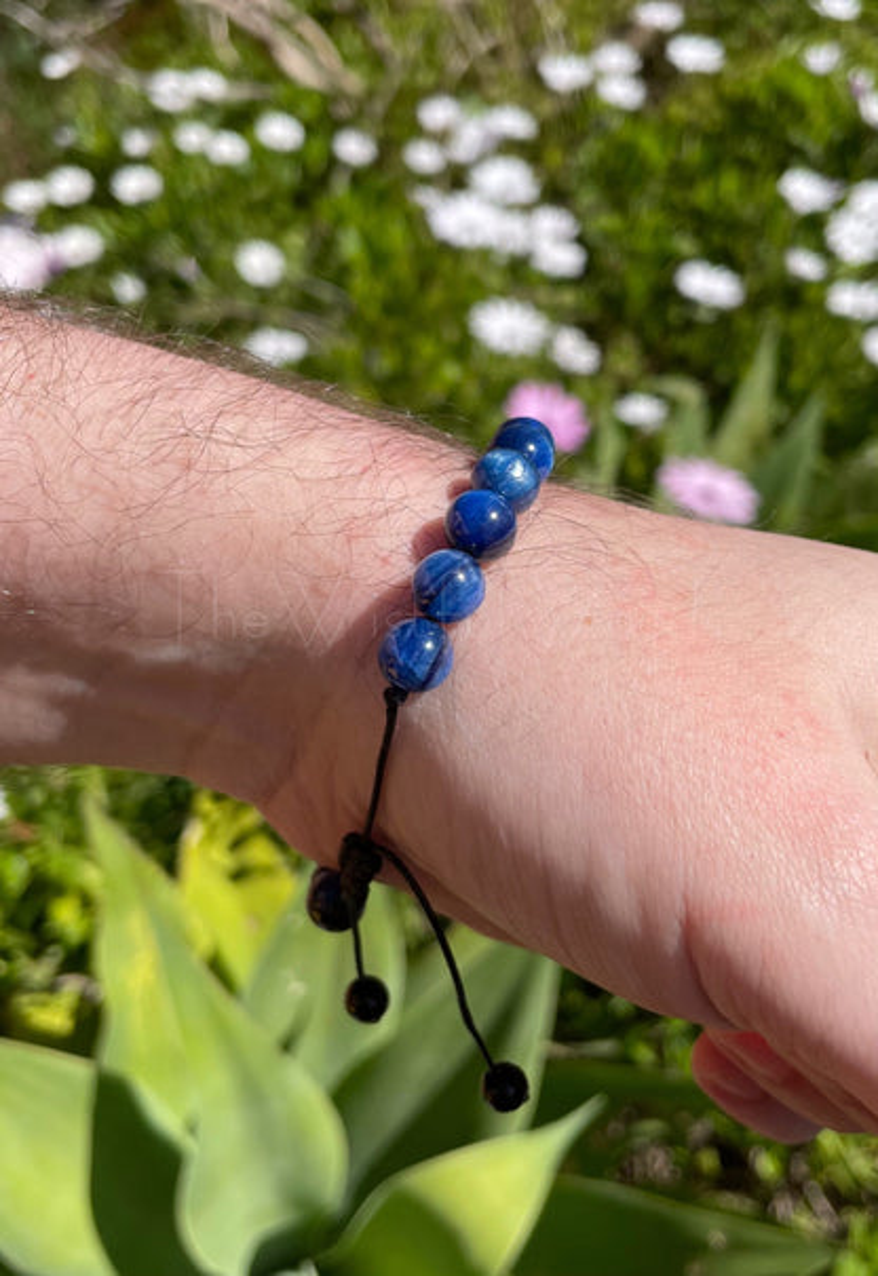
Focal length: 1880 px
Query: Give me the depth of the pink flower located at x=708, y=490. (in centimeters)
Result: It's 106.6cm away.
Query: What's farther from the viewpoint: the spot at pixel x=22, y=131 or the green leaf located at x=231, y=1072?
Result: The spot at pixel x=22, y=131 is the more distant one.
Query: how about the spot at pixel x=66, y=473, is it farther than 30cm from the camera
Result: yes
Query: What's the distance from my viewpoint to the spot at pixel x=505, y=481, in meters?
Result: Looks like 0.639m.
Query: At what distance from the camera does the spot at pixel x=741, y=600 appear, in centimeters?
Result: It's roughly 63.2cm from the lens.
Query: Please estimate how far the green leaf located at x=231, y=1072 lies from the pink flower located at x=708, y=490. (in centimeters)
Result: Estimated: 49.8cm.
